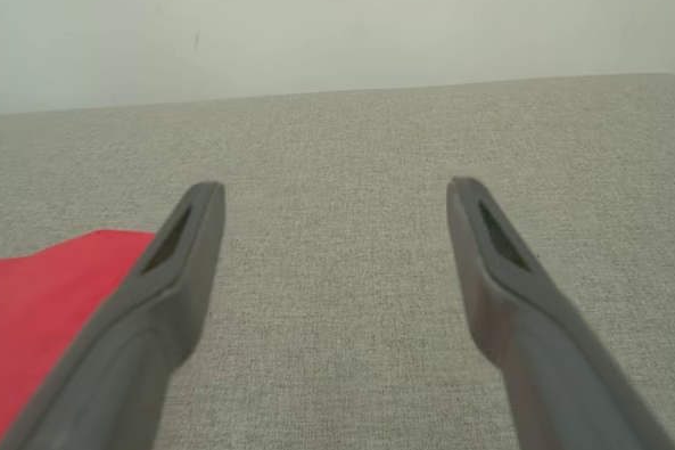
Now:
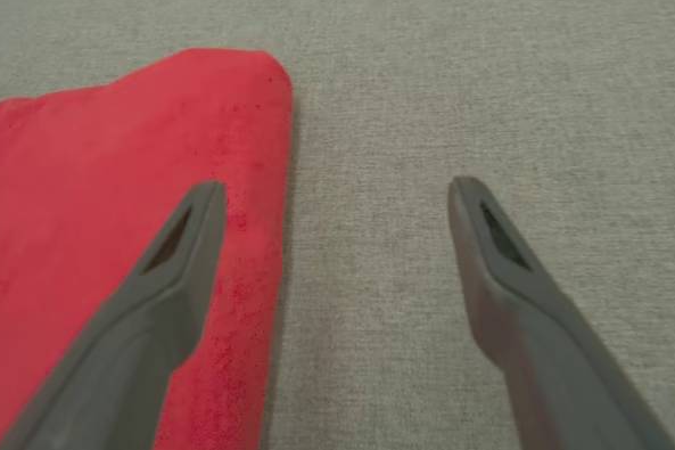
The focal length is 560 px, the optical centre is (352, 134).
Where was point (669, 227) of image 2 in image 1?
[472, 388]
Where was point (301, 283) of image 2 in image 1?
[165, 437]
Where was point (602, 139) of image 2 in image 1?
[430, 314]
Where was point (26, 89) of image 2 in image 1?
out of view
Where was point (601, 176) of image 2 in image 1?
[425, 345]
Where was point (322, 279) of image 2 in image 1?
[184, 434]
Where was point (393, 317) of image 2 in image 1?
out of view
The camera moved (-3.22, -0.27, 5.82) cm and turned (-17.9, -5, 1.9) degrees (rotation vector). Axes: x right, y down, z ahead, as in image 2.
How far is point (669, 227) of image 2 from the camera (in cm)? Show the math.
Match in image 1: (472, 388)
Lens distortion: small
Corrected for the turn = (472, 388) rotated by (17.9, 5, -1.9) degrees = (517, 196)
Disparity in x = 517 - 669 = -152 px
Pixels from centre = 517 - 352 = 165 px
Depth = (focal length × move right - pixels from centre × move ahead) / disparity = (560 × (-3.22) - 165 × 5.82) / (-152) = (-1803.2 - 960.3) / (-152) = -2763.5 / (-152) = 18.2 cm
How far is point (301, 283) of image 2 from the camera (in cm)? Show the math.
Match in image 1: (165, 437)
Lens distortion: small
Corrected for the turn = (165, 437) rotated by (17.9, 5, -1.9) degrees = (241, 238)
Disparity in x = 241 - 301 = -60 px
Pixels from centre = 241 - 352 = -111 px
Depth = (focal length × move right - pixels from centre × move ahead) / disparity = (560 × (-3.22) - (-111) × 5.82) / (-60) = (-1803.2 - (-646.02)) / (-60) = -1157.18 / (-60) = 19.3 cm
